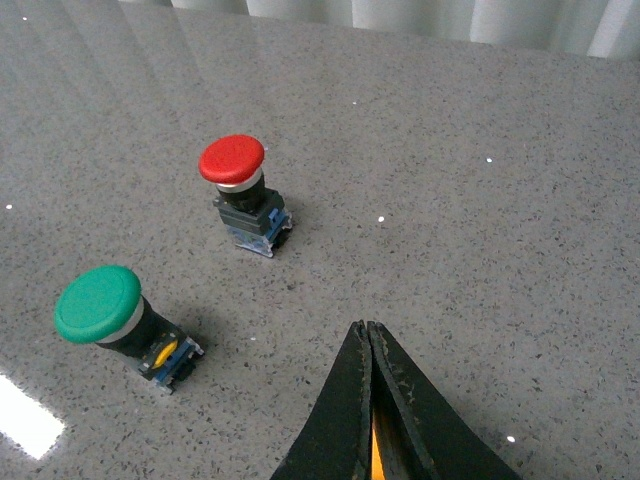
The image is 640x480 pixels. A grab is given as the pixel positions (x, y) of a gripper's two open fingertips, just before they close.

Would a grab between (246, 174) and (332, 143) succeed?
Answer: No

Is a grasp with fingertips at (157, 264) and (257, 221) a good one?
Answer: No

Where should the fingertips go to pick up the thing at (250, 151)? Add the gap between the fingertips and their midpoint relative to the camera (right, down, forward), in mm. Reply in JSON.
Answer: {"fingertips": [[198, 208], [288, 173]], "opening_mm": 61, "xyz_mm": [-48, -34, 251]}

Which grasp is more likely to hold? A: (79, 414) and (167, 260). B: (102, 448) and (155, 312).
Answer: A

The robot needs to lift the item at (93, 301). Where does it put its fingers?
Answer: [[79, 379], [175, 285]]

